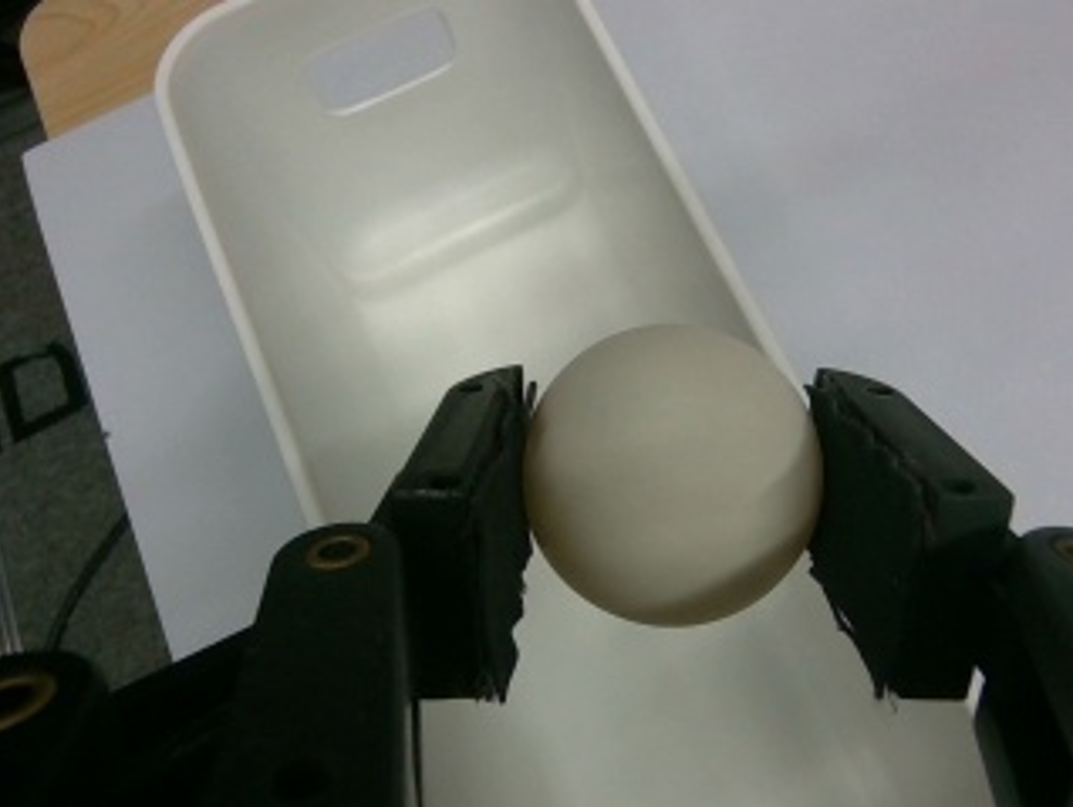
width of the white ball = 0.038 m
the white ball depth (from camera) = 0.091 m
camera-to-white bin distance = 0.254 m
